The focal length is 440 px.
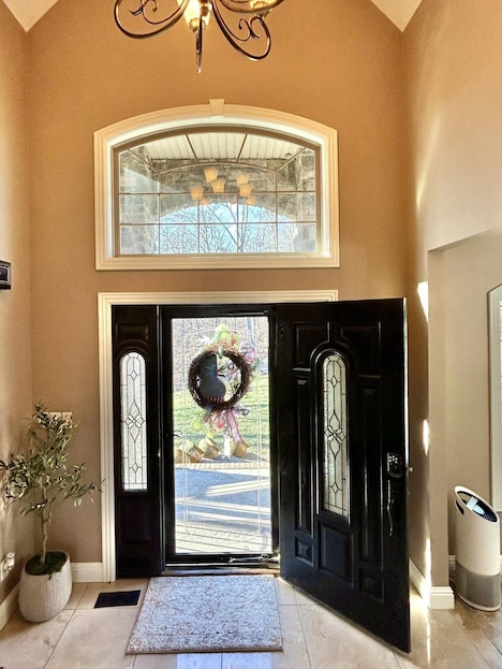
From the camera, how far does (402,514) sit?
8.40ft

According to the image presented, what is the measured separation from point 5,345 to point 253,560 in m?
2.34

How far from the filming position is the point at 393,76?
3.15m

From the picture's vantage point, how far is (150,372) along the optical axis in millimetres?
3172

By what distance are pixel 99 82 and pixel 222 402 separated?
2476 mm

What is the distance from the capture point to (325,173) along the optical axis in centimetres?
317

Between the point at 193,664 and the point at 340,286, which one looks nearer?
the point at 193,664

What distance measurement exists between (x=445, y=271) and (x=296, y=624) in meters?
2.42

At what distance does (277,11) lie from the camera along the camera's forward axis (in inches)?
121

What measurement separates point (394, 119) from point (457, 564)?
3.11 m

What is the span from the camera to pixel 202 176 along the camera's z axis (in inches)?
128

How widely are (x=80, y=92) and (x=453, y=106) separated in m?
2.47

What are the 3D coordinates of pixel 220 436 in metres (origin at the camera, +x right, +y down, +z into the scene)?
(-0.24, 0.76, 3.33)

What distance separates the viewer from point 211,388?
3274mm

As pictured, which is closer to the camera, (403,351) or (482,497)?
(403,351)

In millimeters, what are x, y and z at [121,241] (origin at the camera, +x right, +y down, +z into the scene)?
(-960, -695, 3200)

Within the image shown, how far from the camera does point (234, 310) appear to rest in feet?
10.6

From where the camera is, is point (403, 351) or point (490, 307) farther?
point (490, 307)

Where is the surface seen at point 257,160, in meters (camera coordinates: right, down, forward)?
(0.05, -1.31, 3.27)

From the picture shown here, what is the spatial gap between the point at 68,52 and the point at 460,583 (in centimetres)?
453

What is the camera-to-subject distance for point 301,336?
2.98 m
